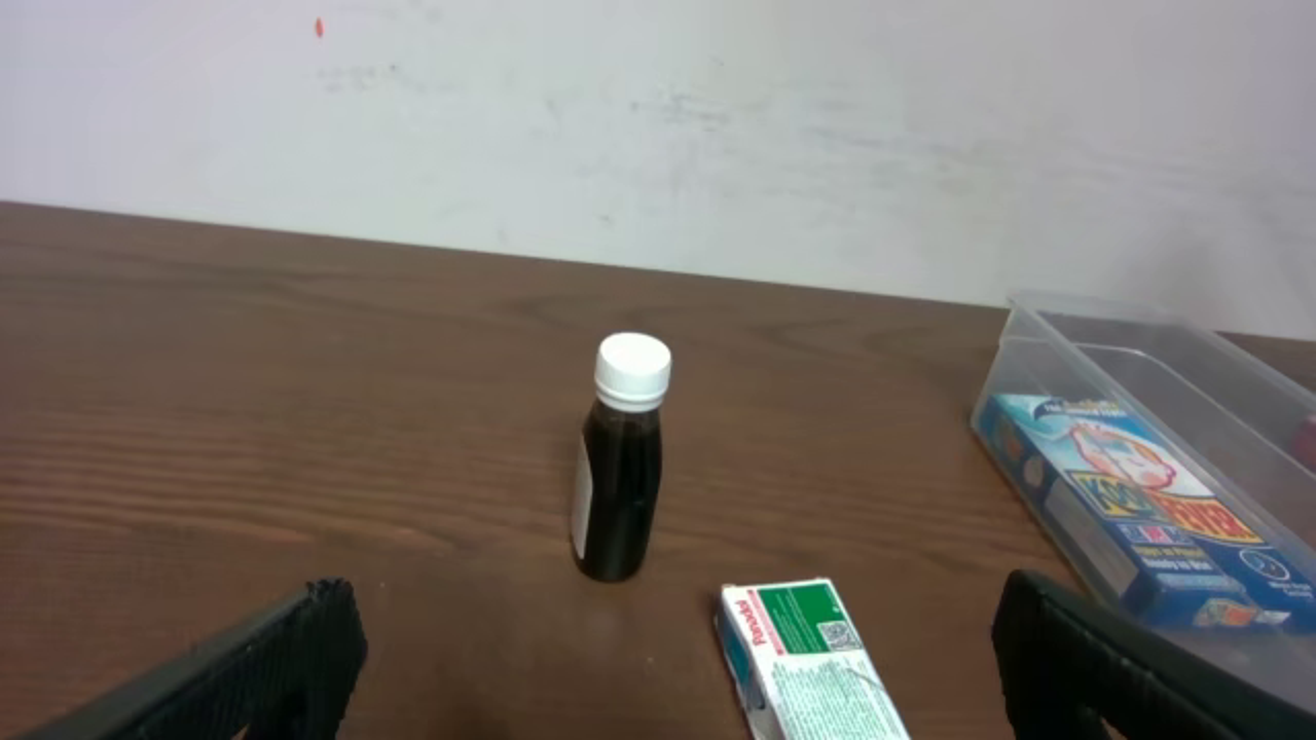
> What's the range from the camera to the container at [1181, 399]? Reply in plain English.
The container at [1181, 399] sits 16.5 inches from the camera.
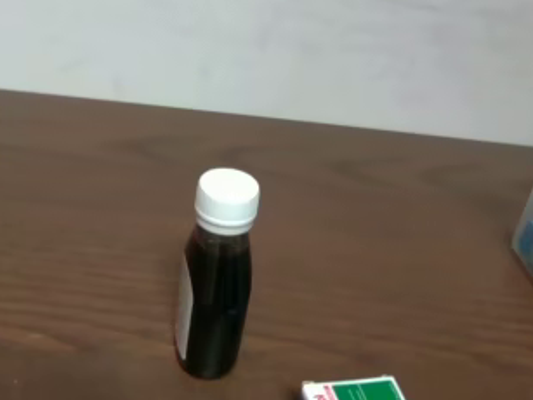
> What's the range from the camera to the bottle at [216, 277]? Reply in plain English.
The bottle at [216, 277] sits 10.9 inches from the camera.
